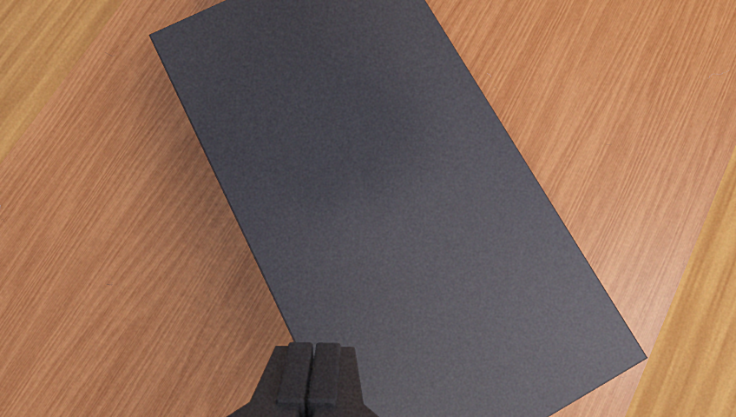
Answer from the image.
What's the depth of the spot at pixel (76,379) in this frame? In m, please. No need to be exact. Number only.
0.18

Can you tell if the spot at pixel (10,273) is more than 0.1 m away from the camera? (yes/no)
yes

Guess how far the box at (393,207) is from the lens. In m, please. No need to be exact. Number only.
0.15

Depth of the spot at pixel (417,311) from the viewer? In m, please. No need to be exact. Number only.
0.14

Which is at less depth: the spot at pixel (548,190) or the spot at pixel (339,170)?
spot at pixel (339,170)

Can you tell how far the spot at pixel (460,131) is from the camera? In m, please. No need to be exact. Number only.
0.15

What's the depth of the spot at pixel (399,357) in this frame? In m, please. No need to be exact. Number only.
0.14

